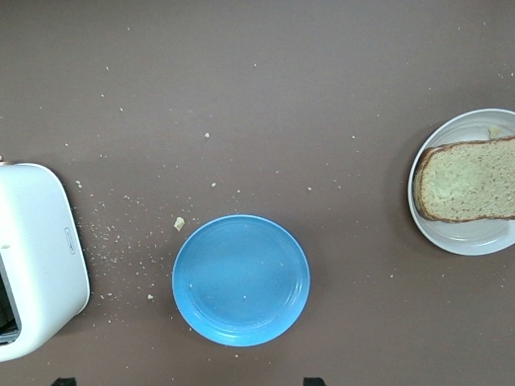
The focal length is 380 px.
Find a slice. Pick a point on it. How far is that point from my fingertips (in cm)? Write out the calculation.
Where the fingertips would meet: at (191, 385), depth ≈ 16.4 cm
Slice: at (466, 180), depth ≈ 51.5 cm
Ahead = object depth - fingertip depth = 51.5 - 16.4 = 35.1 cm
Right of the fingertips ≈ 34.9 cm
Down from the fingertips ≈ -14.5 cm
Distance = √(ahead² + right² + down²) = √(35.1² + 34.9² + (-14.5)²) = 51.6 cm
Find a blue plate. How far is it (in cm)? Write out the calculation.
Position in the image: (242, 269)
Edge pixels: (173, 280), (308, 280)
Apparent size = 308 - 173 = 135 px
True size ≈ 19.5 cm
Distance from the camera = focal length · true size / apparent size = 380 · 19.5 / 135 = 54.9 cm
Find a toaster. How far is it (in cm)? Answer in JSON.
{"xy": [2, 212], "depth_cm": 40.1}
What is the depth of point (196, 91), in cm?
52.3
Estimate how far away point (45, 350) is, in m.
0.605
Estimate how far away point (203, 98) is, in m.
0.524
